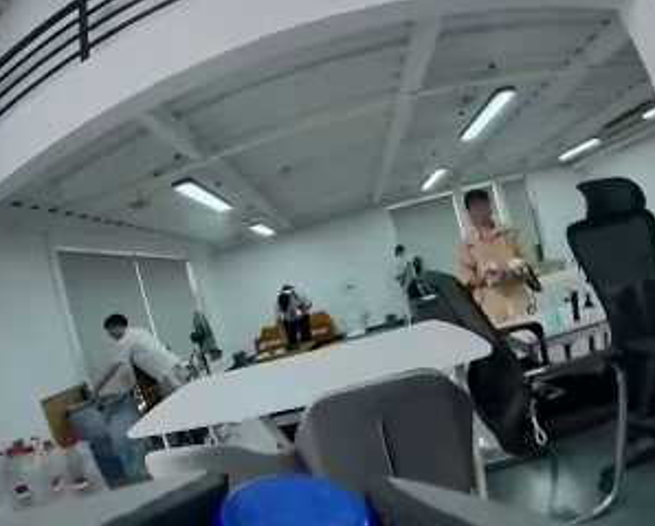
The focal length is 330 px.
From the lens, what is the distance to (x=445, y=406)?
67.2 centimetres

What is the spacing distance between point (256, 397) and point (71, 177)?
9.938 feet

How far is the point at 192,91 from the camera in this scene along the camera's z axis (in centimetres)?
227.8

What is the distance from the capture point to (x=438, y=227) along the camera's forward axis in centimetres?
557.4

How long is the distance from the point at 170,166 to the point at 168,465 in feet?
10.771

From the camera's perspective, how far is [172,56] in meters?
1.690

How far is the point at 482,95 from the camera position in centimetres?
366.8

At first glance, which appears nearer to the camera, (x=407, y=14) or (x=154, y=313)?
(x=407, y=14)

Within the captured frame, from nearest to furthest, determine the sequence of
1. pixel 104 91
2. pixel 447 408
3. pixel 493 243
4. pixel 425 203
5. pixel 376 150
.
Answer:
pixel 447 408, pixel 104 91, pixel 493 243, pixel 376 150, pixel 425 203

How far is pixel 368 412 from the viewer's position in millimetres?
670

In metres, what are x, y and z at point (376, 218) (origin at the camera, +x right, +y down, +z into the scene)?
(0.844, -0.755, 5.718)

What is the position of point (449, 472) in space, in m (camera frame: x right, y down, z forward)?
(0.314, 0.506, 0.710)

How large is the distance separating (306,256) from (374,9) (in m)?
4.408

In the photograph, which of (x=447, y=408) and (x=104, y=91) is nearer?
(x=447, y=408)

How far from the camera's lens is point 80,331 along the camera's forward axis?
10.605ft

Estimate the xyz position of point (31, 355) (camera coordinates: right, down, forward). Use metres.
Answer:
(-2.840, 0.812, 2.415)

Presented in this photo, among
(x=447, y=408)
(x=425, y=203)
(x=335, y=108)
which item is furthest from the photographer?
(x=425, y=203)

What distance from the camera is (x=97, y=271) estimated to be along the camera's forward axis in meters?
3.870

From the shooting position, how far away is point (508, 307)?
2195mm

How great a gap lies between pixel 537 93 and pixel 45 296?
6.249 meters

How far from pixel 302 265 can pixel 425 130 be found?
9.539ft

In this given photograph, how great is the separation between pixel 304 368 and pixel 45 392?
3004 millimetres

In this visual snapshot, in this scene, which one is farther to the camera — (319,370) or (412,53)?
(412,53)
